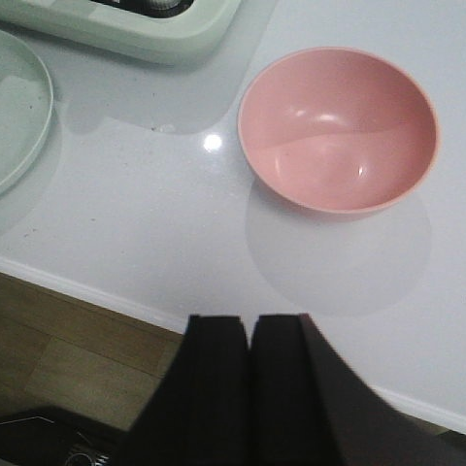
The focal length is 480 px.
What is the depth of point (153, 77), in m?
0.41
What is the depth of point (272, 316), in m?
0.11
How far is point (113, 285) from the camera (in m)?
0.34
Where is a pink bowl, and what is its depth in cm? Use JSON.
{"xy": [337, 128], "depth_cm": 38.1}
